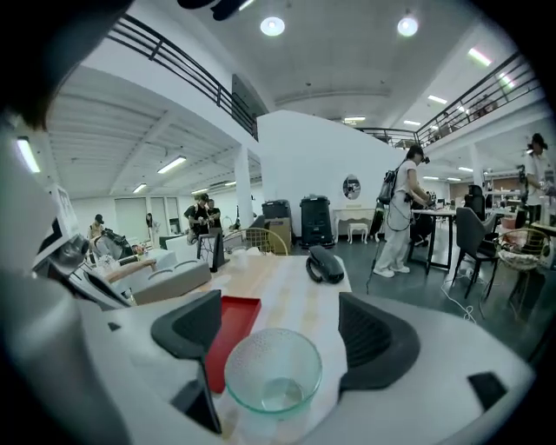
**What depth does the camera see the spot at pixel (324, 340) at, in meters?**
0.16 m

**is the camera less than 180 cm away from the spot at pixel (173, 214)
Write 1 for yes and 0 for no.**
0

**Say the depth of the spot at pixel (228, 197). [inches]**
180 in

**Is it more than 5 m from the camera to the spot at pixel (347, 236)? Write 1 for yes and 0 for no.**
0

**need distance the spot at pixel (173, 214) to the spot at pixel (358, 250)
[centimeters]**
588 cm

